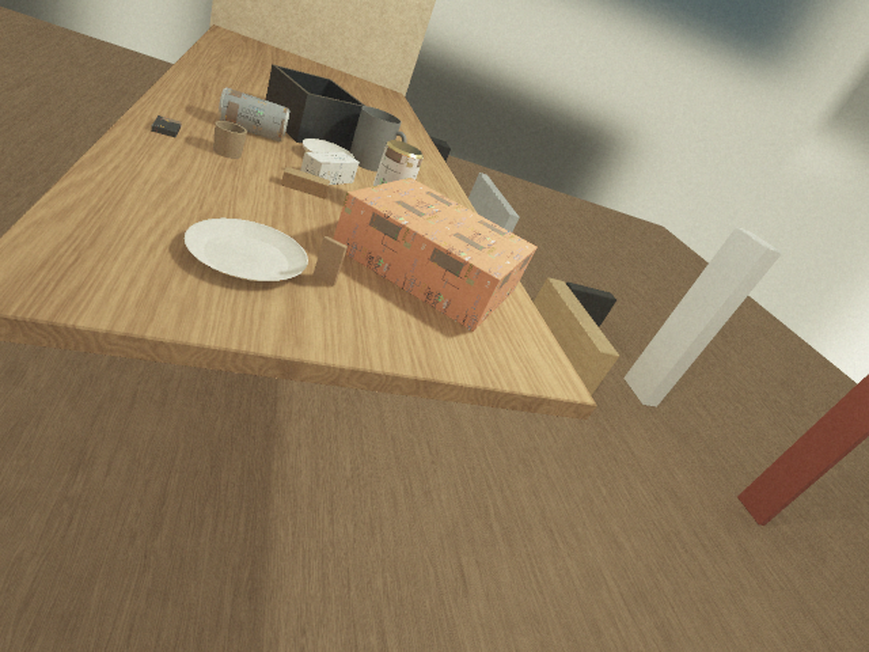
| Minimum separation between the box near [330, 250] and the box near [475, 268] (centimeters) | 8.2 |
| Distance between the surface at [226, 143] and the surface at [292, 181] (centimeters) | 12.6 |
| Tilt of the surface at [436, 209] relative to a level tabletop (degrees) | 0 |
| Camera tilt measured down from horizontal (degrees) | 31 |
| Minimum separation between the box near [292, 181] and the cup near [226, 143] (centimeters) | 8.5 |
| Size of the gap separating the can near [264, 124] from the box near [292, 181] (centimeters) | 16.6 |
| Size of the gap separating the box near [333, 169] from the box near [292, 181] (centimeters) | 1.9 |
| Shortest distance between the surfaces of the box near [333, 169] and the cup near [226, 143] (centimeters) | 9.8 |
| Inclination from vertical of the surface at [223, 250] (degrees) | 90 |
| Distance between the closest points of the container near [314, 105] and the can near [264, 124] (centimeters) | 2.1 |
